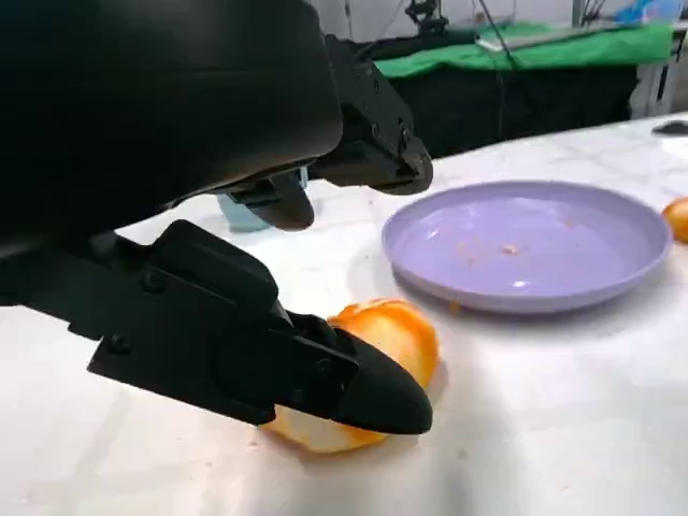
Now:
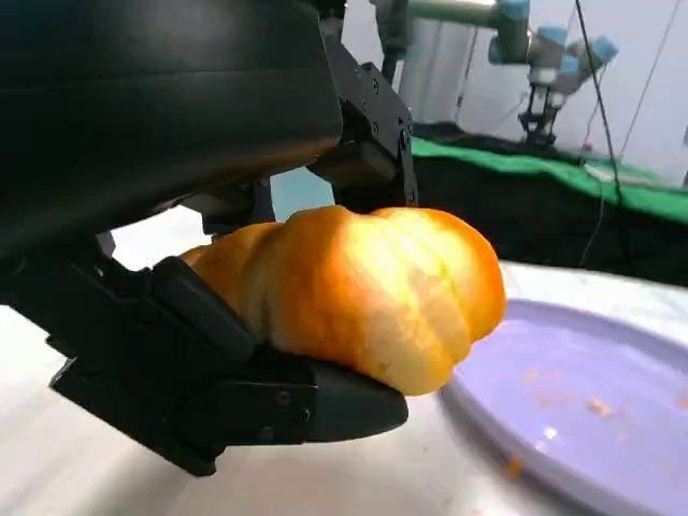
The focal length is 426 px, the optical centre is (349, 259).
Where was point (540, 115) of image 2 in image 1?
[424, 3]
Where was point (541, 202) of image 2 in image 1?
[448, 92]
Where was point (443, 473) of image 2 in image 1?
hidden
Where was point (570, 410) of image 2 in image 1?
[489, 258]
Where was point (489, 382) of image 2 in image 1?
[430, 261]
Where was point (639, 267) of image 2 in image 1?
[548, 118]
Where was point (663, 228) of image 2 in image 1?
[558, 76]
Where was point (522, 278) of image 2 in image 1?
[451, 169]
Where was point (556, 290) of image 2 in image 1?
[474, 170]
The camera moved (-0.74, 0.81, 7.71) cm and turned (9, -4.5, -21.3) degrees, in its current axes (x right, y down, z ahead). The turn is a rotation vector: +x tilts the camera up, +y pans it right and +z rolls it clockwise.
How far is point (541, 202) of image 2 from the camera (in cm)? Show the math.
In image 1: (448, 92)
Lens distortion: small
Without the rotation = (448, 92) rotated by (-9, 4.5, 21.3) degrees = (520, 212)
Disparity in x = 520 - 541 = -21 px
Pixels from centre = 520 - 349 = 171 px
Depth = (focal length × move right - pixels from centre × move ahead) / disparity = (426 × (-0.74) - 171 × 7.71) / (-21) = (-315.24 - 1318.41) / (-21) = -1633.65 / (-21) = 77.8 cm
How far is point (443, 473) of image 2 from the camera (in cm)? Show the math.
In image 1: hidden, so can't triangulate
Depth by eye ≈ 18.5 cm
